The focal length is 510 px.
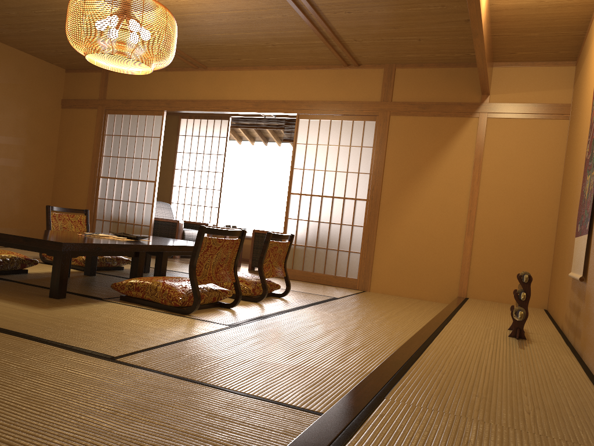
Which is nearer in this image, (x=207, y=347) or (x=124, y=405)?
(x=124, y=405)

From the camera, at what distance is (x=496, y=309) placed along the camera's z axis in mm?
4461

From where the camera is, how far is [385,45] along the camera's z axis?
16.8 feet

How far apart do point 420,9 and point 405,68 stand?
136 centimetres

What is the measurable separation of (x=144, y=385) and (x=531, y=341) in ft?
7.50

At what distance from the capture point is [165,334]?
2.53 meters

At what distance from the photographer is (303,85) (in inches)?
237

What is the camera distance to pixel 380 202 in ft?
18.5

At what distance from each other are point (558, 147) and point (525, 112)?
467 millimetres

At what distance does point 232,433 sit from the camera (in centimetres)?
144

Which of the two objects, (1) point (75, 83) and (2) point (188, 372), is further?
(1) point (75, 83)

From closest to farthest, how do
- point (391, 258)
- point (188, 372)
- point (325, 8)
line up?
point (188, 372), point (325, 8), point (391, 258)

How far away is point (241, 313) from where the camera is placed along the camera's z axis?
11.1 feet

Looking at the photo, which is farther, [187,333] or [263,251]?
[263,251]

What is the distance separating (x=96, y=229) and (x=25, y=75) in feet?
14.4

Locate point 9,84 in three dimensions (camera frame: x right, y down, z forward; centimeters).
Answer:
(-372, -192, 666)

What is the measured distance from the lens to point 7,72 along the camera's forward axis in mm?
6606

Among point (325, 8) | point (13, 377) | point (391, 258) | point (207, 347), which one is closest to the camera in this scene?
point (13, 377)

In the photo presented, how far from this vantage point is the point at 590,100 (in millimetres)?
3546

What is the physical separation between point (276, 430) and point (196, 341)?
3.49ft

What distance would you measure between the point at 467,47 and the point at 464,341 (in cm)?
327

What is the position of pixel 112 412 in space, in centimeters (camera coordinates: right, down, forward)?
(-54, 52, 149)

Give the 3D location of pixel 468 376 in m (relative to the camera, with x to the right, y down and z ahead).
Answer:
(0.67, 0.56, 2.02)
